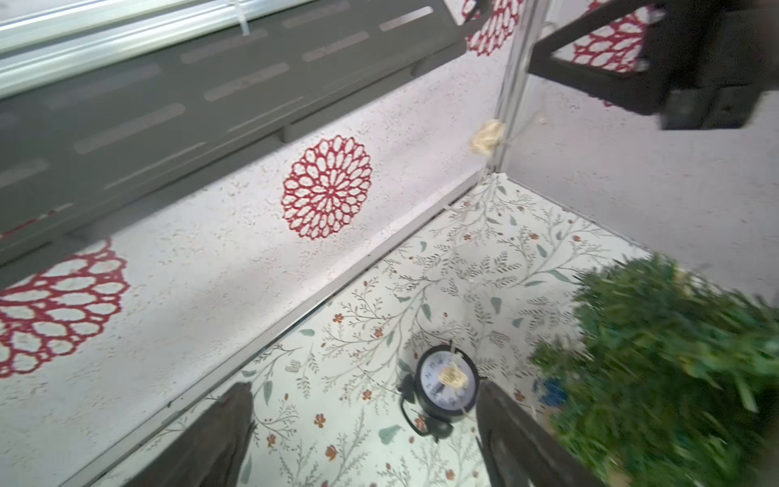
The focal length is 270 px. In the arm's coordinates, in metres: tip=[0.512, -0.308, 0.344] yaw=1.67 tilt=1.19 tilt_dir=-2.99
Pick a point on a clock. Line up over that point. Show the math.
Clock: pixel (430, 370)
Spot straight below the gripper: (403, 467)
Offset right in the picture ≈ 0.046 m
Offset up in the picture ≈ 0.098 m
Picture right, in the arm's axes = (cos(yaw), sin(yaw)) = (cos(1.67), sin(1.67)) = (-0.099, 0.995)
Picture up, in the arm's axes = (-sin(yaw), cos(yaw)) = (-0.995, -0.099)
Move = offset right * picture right + offset up * picture up = 0.046 * (-0.099, 0.995) + 0.098 * (-0.995, -0.099) = (-0.102, 0.036) m
New position = tip + move = (0.512, -0.308) + (-0.102, 0.036) = (0.410, -0.272) m
Length of the move = sqrt((-0.102)^2 + 0.036^2) = 0.108 m
Lined up to begin with (within 0.02 m)? 0.108 >= 0.02, so no
